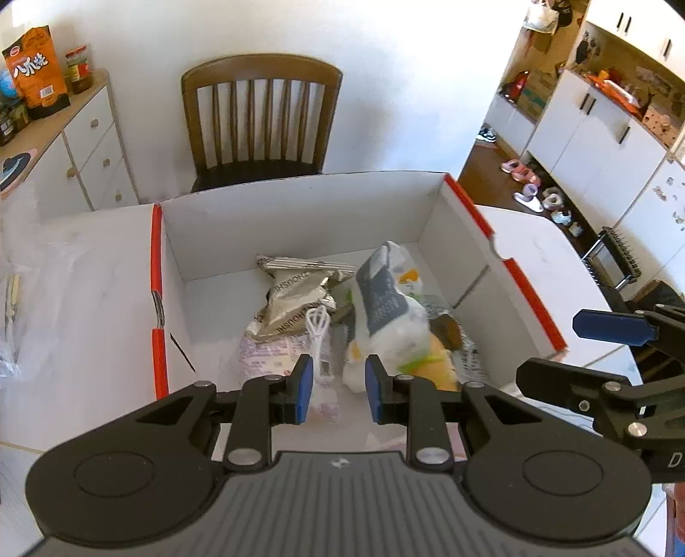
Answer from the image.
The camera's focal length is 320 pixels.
Q: Of the spot at column 522, row 59 and the spot at column 239, row 384, which lies nearer to the camera?
A: The spot at column 239, row 384
Q: Depth of the spot at column 241, row 262 from the viewer in mm?
A: About 316 mm
Q: Is the spot at column 535, row 454 farther from the camera than the spot at column 397, row 96, or is it the other way around?
A: The spot at column 397, row 96
Q: Which object lies further away from the lens, the spot at column 249, row 256 or the spot at column 564, row 244?
A: The spot at column 564, row 244
